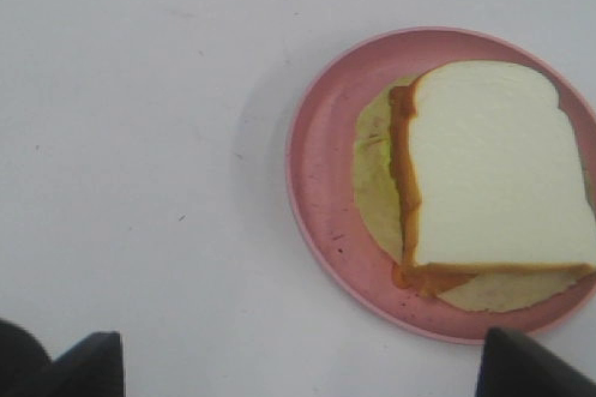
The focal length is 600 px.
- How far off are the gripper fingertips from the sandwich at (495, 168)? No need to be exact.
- 25 cm
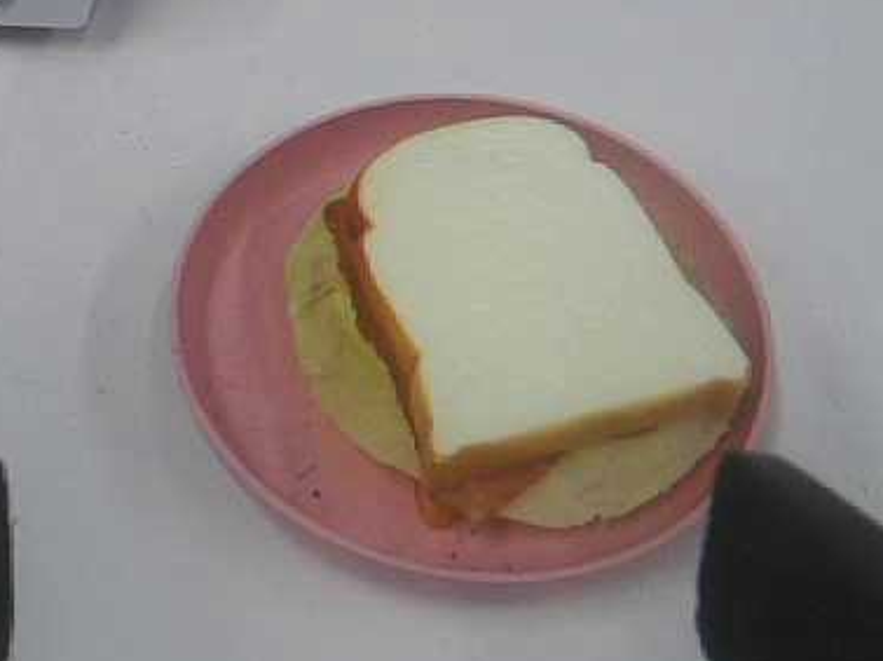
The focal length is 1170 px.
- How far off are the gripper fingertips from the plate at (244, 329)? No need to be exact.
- 31 cm
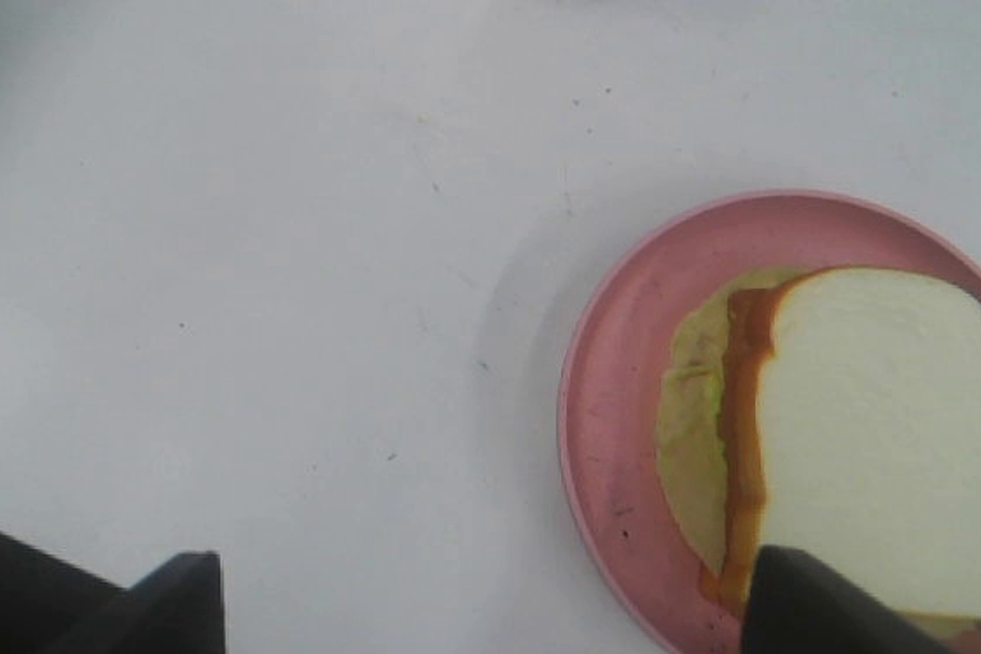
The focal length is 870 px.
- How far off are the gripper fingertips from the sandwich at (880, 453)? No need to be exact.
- 24 cm
